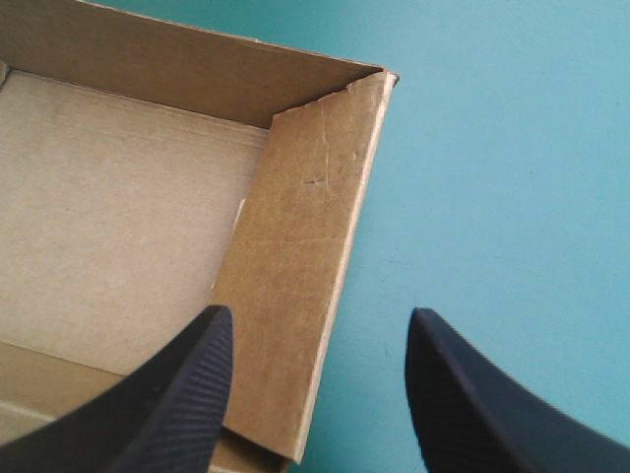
point (191, 383) ↔ point (310, 364) distance (centimeters): 10.6
nearest pick (point (462, 389), point (305, 259)): point (462, 389)
point (310, 364) z distance from camera (centimeters): 18.8
direct distance point (507, 248)–point (201, 431) (centimeters): 26.7
point-to-point distance point (298, 402)–point (305, 259) (centimeters): 6.3
sensor-to-point (201, 431) distance (centimeters): 9.6
